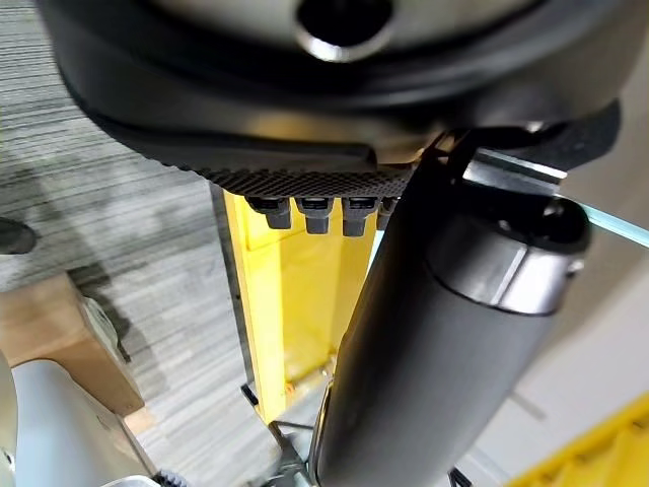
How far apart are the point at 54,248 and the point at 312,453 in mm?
726

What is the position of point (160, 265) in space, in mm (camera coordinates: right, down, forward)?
(-428, 24, 739)

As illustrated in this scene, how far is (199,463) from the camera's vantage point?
1.296 m

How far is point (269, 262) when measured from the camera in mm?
703

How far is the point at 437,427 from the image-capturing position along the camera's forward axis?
0.206 ft

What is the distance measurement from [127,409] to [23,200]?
0.455m

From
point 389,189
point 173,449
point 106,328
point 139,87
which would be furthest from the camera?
point 173,449

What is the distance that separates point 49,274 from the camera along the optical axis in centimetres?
59.5

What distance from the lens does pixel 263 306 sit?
78.0 cm

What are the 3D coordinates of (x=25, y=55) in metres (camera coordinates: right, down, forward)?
(-0.463, -0.294, 0.441)

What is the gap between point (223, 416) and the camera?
1242 mm

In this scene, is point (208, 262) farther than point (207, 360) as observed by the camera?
No

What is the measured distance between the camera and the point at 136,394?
671mm

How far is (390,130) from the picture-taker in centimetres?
4.9

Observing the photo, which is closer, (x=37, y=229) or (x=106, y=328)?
(x=37, y=229)

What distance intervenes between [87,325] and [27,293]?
0.479 feet

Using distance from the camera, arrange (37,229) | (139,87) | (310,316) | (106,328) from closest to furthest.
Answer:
(139,87)
(37,229)
(106,328)
(310,316)

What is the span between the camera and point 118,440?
526 millimetres

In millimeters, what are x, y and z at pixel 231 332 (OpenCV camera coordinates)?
(-358, 254, 1021)

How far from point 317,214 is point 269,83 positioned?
4.88 inches

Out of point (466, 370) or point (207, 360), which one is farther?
point (207, 360)

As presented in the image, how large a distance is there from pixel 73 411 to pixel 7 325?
215 millimetres

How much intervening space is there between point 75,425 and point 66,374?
12.9cm
